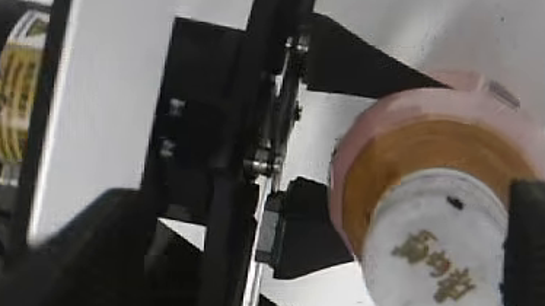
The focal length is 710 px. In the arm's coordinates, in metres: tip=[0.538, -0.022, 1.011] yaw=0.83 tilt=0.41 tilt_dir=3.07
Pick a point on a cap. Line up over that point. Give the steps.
Cap: pixel (436, 260)
Going straight down, the gripper lands at: (378, 174)
Gap right in the picture ~ 0.017 m
Gap up in the picture ~ -0.008 m
Picture right, in the arm's axes = (cos(yaw), sin(yaw)) = (cos(0.83), sin(0.83)) = (0.675, 0.738)
Picture up, in the arm's axes = (-sin(yaw), cos(yaw)) = (-0.738, 0.675)
Move = gap right * picture right + gap up * picture up = 0.017 * (0.675, 0.738) + (-0.008) * (-0.738, 0.675) = (0.017, 0.007) m
Target = tip + move = (0.538, -0.022) + (0.017, 0.007) = (0.555, -0.015) m
Length of the move = sqrt(0.017**2 + 0.007**2) = 0.018 m
Lined up to begin with (within 0.02 m)? 0.018 < 0.02, so yes
